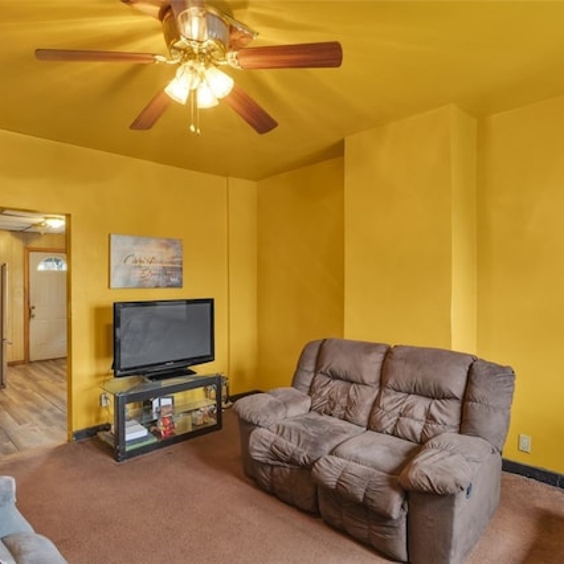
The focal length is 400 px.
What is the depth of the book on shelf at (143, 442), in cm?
338.9
